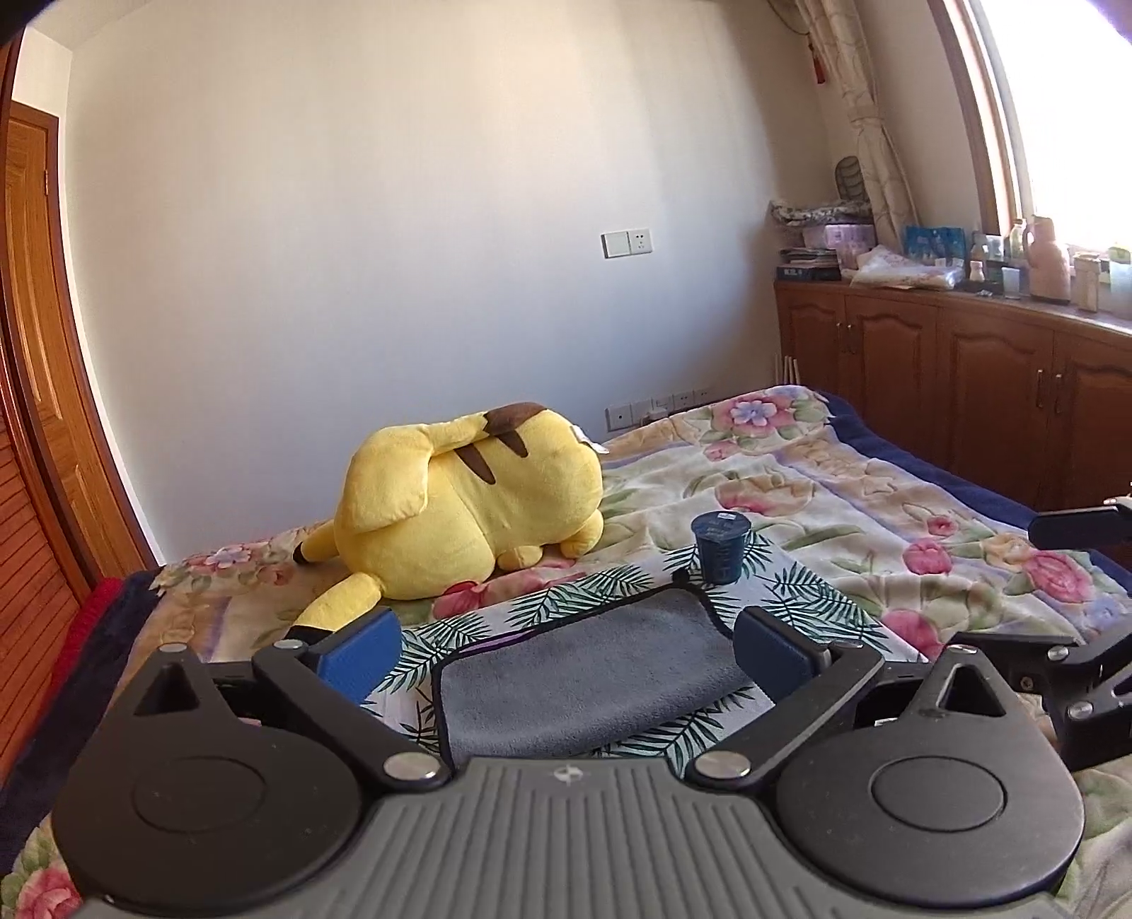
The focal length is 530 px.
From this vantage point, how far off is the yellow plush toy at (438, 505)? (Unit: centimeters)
about 65.5 cm

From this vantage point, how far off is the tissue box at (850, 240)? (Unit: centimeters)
about 144.3 cm

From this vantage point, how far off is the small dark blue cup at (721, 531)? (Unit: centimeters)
about 56.2 cm

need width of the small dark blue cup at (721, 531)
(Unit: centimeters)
about 5.3 cm

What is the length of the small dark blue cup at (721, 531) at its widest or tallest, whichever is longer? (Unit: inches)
about 3.3 in

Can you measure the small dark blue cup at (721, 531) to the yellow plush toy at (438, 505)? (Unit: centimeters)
about 34.7 cm

